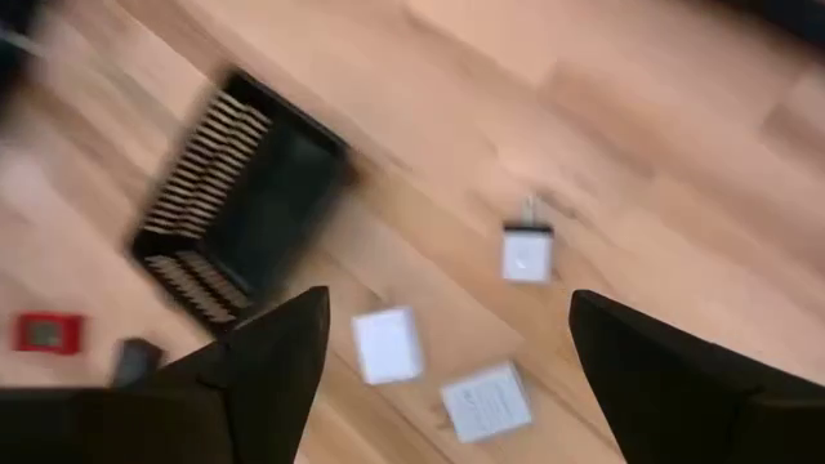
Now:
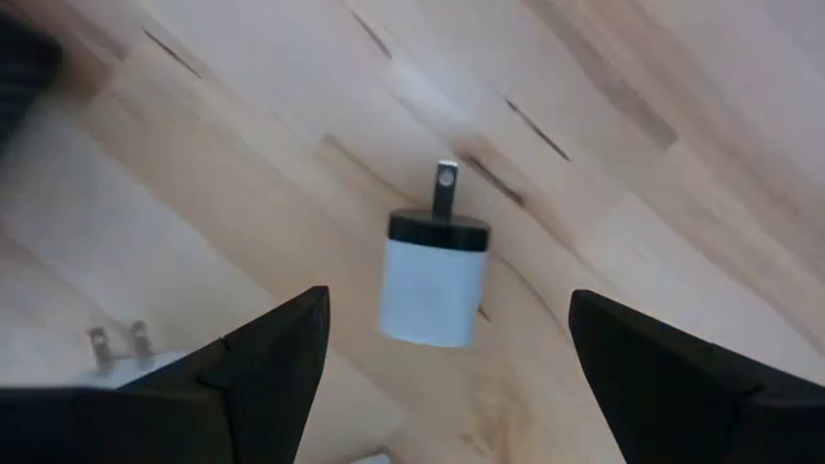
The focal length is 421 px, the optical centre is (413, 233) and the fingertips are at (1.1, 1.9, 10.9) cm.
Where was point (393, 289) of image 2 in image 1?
[506, 256]
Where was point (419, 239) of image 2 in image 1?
[516, 230]
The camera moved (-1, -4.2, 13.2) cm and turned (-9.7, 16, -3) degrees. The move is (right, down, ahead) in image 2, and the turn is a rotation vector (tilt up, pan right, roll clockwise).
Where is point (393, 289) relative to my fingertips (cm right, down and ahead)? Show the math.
In image 1: (506, 256)
Lens distortion: small
Corrected for the turn = (506, 256) rotated by (9.7, -16, 3) degrees = (387, 186)
Disparity in y = 186 - 289 = -103 px
Pixels from centre = 186 - 233 = -47 px
Depth = (focal length * move down - pixels from centre * move ahead) / disparity = (421 * (-4.2) - (-47) * 13.2) / (-103) = (-1768.2 - (-620.4)) / (-103) = -1147.8 / (-103) = 11.1 cm
Right of the camera = (x - centre x) * depth / focal length = (393 - 413) * 11.1 / 421 = -0.5 cm
Down from the camera = (y - centre y) * depth / focal length = (289 - 233) * 11.1 / 421 = 1.5 cm
From the fingertips = (right, down, depth) - fingertips = (-0.5, 1.5, 11.1) - (1.1, 1.9, 10.9) = (-1.6, -0.4, 0.2) cm
Between the fingers? yes
